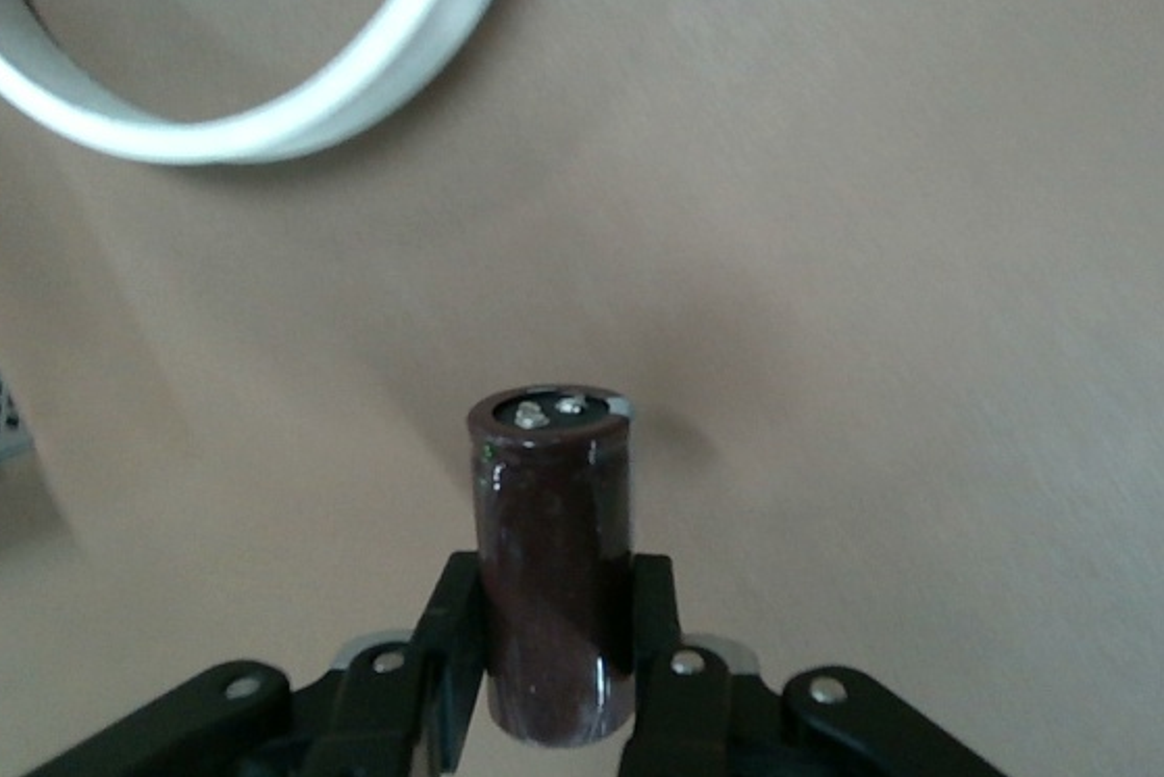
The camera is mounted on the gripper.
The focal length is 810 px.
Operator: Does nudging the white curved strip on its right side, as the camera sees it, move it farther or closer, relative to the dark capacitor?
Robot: farther
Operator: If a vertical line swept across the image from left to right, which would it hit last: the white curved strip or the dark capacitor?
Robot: the dark capacitor
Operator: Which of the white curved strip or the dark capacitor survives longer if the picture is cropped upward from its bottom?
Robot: the white curved strip
